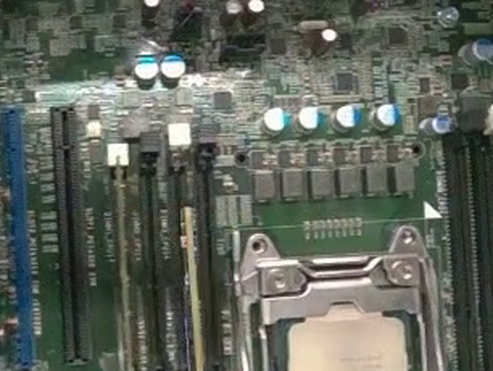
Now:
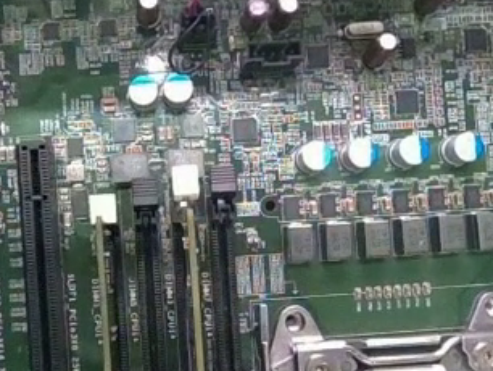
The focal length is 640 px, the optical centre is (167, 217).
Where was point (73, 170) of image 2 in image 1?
[92, 128]
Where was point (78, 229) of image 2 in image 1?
[95, 174]
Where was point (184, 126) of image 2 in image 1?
[177, 96]
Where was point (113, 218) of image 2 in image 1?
[126, 162]
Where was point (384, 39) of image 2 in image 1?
[326, 33]
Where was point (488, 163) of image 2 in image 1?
[405, 128]
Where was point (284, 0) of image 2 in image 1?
[253, 3]
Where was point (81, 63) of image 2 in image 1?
[98, 47]
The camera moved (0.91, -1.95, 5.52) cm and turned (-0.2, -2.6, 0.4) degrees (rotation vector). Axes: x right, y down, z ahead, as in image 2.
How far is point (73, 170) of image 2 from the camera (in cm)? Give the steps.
Match in image 1: (92, 128)
Lens distortion: small
With the camera's turn undone = (92, 128) rotated by (0.2, 2.6, -0.4) degrees = (121, 127)
Shift in x = 121 - 73 = 48 px
Pixels from centre = 121 - 167 = -46 px
Depth = (focal length × move right - pixels from centre × move ahead) / shift = (640 × 0.91 - (-46) × 5.52) / 48 = (582.4 - (-253.92)) / 48 = 836.32 / 48 = 17.4 cm
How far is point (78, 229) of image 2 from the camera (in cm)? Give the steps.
Match in image 1: (95, 174)
Lens distortion: small
With the camera's turn undone = (95, 174) rotated by (0.2, 2.6, -0.4) degrees = (124, 172)
Shift in y = 172 - 229 = -57 px
Pixels from centre = 172 - 217 = -45 px
Depth = (focal length × move down - pixels from centre × move ahead) / shift = (640 × (-1.95) - (-45) × 5.52) / (-57) = (-1248 - (-248.4)) / (-57) = -999.6 / (-57) = 17.5 cm
